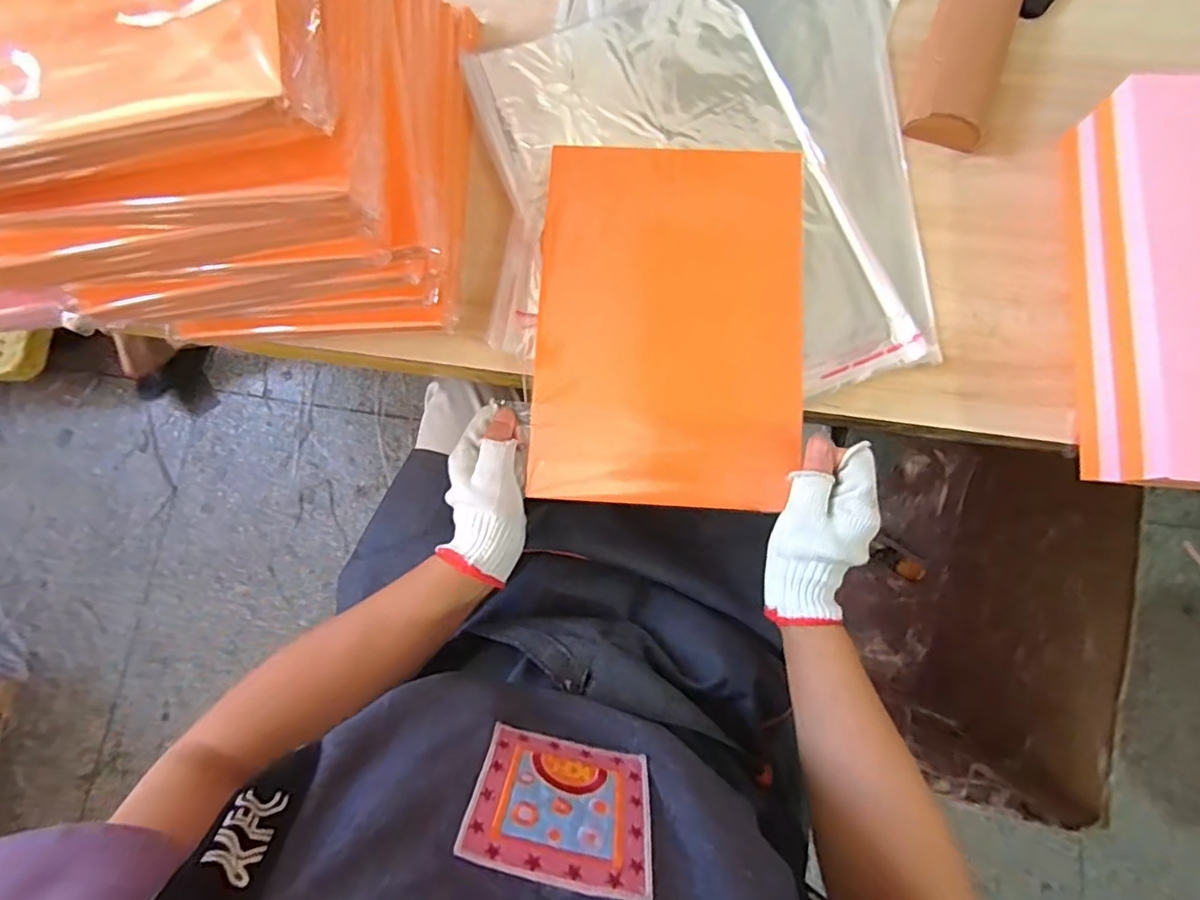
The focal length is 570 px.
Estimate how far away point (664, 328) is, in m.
0.46
